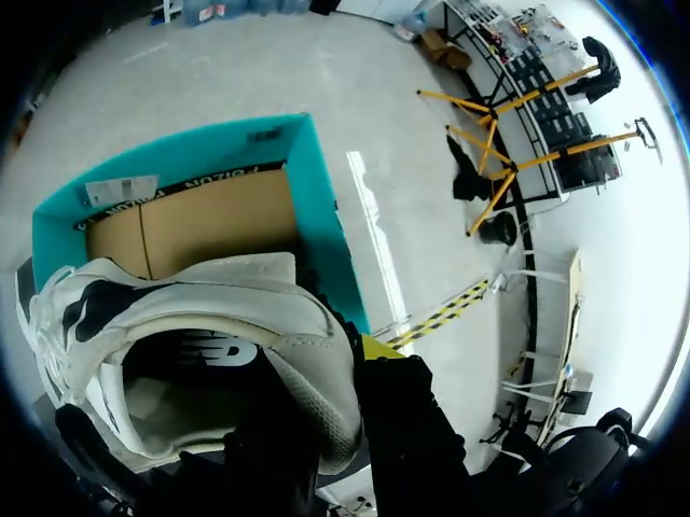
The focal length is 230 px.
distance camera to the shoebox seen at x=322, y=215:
240 mm
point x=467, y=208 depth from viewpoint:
1649 mm
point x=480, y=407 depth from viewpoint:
1697 mm
